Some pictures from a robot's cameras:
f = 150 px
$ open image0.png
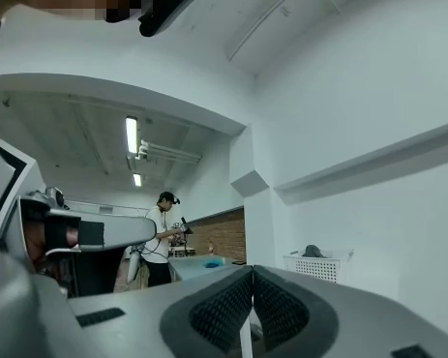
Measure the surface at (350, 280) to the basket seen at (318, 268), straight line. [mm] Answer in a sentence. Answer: I'd say 464 mm.
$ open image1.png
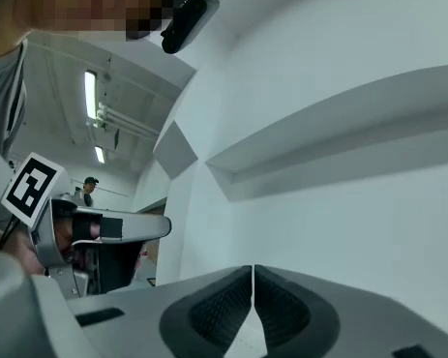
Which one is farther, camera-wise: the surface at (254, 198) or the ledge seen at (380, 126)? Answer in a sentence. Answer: The farther one is the surface at (254, 198).
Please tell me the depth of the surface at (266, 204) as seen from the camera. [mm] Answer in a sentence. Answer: It's roughly 474 mm from the lens.
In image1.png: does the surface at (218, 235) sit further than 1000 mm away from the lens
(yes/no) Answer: No
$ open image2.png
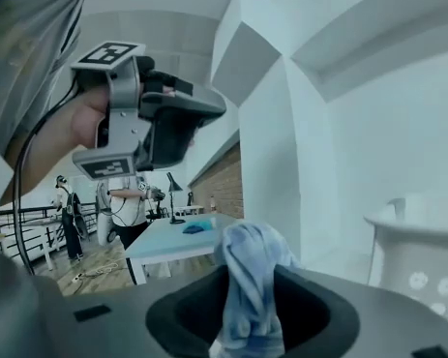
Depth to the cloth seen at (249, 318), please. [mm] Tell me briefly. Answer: Roughly 74 mm.
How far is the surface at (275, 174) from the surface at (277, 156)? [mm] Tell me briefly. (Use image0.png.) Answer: 156 mm or so.
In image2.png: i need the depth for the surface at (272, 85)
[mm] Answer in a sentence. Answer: The camera is 388 mm from the surface at (272, 85).
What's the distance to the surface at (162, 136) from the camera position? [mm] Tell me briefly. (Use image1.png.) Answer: Approximately 714 mm.
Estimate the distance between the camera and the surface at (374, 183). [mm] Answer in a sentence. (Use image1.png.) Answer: It's roughly 234 mm from the lens.
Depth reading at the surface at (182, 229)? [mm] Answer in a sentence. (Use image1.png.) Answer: Its depth is about 512 mm.
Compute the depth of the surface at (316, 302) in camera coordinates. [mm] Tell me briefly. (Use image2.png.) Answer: About 47 mm.
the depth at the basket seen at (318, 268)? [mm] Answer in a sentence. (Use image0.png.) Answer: That's 440 mm.
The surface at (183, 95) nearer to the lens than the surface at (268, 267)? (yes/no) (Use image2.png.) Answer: No
